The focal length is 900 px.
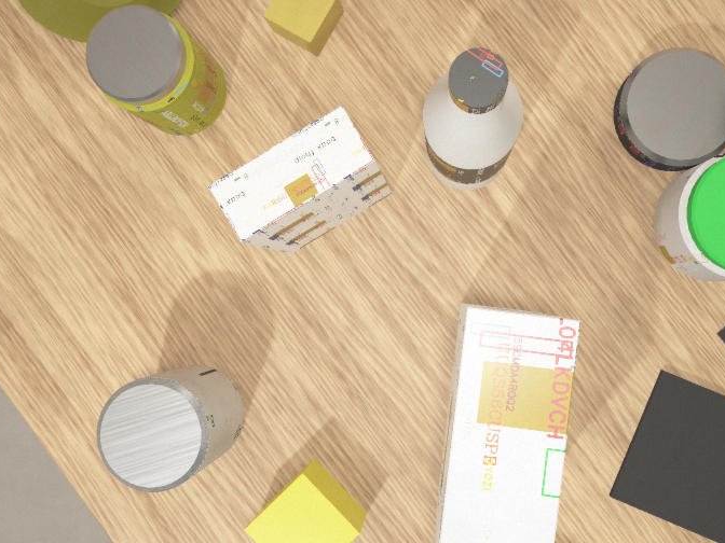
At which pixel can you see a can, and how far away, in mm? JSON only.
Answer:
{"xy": [678, 109], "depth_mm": 631}

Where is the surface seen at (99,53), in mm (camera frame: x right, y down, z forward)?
(-168, -140, 585)

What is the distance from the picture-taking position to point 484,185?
0.674m

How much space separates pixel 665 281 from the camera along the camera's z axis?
66.3cm

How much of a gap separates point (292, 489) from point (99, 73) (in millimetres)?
306

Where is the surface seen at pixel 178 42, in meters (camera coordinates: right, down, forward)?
(-0.117, -0.146, 0.581)

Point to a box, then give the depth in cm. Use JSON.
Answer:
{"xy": [506, 427], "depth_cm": 47.0}

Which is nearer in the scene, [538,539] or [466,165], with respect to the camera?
[538,539]

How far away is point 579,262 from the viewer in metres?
0.669

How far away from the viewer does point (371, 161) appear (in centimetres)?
51.3

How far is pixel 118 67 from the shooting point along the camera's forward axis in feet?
1.914

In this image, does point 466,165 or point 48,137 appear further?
point 48,137

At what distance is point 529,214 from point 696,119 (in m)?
0.135

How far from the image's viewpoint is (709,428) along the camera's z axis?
65.0 cm

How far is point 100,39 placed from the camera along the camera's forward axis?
58.5 centimetres

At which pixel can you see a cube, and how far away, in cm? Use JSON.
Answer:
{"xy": [309, 512], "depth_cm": 62.5}

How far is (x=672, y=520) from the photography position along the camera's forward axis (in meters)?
0.651

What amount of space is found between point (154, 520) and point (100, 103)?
32.3cm

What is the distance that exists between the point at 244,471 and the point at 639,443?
29.4 cm

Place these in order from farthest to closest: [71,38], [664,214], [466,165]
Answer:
[71,38] > [664,214] > [466,165]
